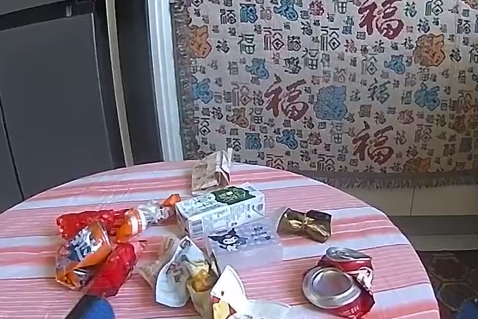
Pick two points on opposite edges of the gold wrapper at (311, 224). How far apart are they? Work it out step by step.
Real span: about 6.9 cm
Edge pixels: (280, 218), (331, 229)
Apparent span = sqrt((331 - 280)^2 + (229 - 218)^2) = 52 px
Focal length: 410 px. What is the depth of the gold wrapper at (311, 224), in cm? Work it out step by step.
Distance = focal length * real span / apparent span = 410 * 6.9 / 52 = 54.4 cm
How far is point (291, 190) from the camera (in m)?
0.663
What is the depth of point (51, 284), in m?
0.426
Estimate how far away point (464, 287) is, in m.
1.078
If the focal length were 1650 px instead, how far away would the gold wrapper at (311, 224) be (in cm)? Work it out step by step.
Distance = focal length * real span / apparent span = 1650 * 6.9 / 52 = 218.9 cm
